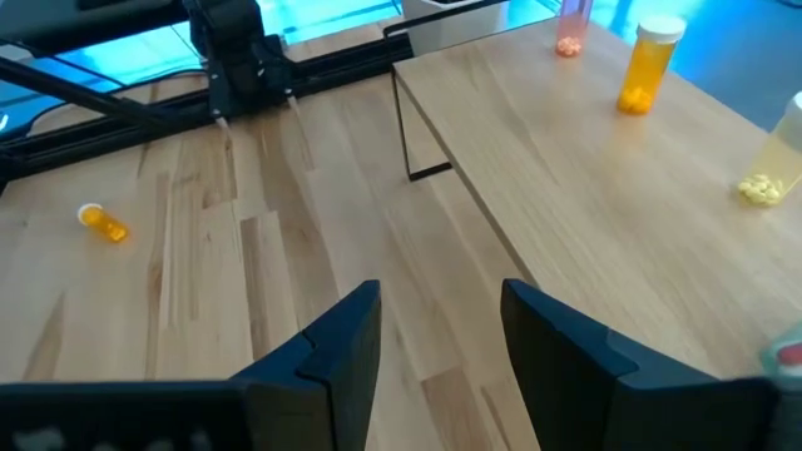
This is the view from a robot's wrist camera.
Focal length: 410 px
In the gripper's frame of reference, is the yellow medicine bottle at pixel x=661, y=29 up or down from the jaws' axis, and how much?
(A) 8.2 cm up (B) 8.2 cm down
(A)
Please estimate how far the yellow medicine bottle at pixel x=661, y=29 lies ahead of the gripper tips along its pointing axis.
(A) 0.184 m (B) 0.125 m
(A)
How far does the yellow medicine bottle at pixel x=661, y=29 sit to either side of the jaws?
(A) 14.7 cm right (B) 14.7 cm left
(A)
